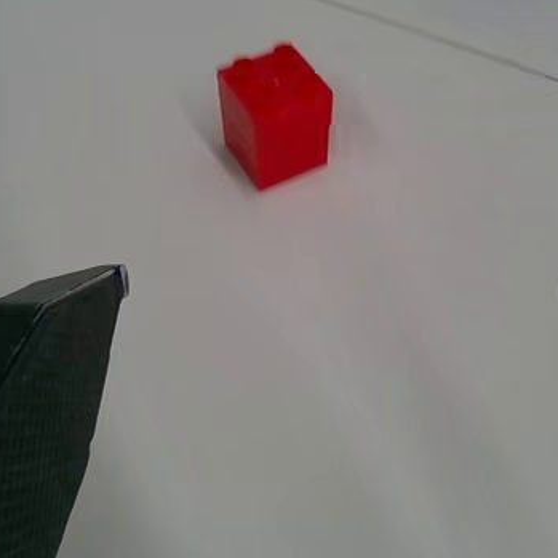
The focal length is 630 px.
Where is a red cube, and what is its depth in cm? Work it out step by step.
Pixel: (274, 114)
Edge pixels: (254, 56), (302, 175)
Apparent span = sqrt((302 - 254)**2 + (175 - 56)**2) = 128 px
True span ~ 4.9 cm
Distance from the camera = focal length * true span / apparent span = 630 * 4.9 / 128 = 24.1 cm
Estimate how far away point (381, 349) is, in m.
0.207
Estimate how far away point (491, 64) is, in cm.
30.2
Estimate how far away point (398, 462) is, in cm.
18.2
